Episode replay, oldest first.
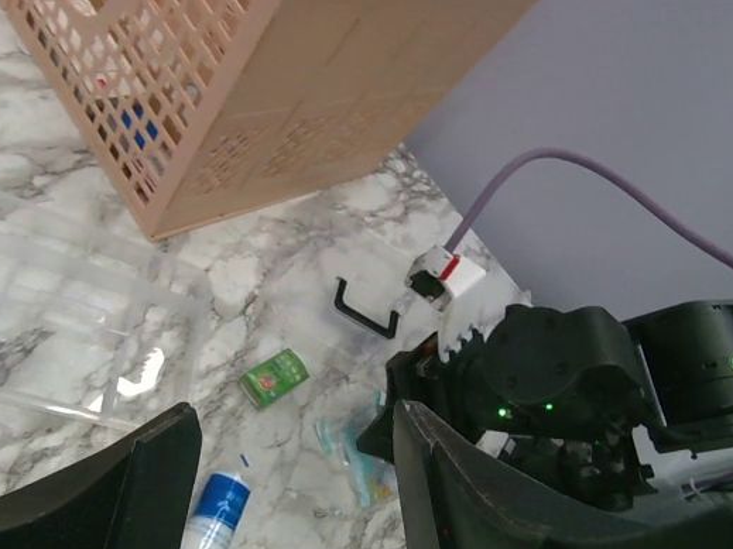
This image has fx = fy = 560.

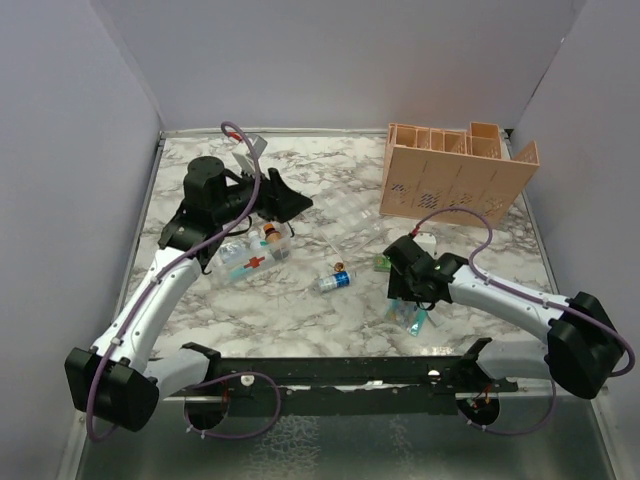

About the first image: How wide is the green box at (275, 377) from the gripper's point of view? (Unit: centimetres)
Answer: 3.3 centimeters
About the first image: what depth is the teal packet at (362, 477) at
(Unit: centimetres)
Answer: 51.4 centimeters
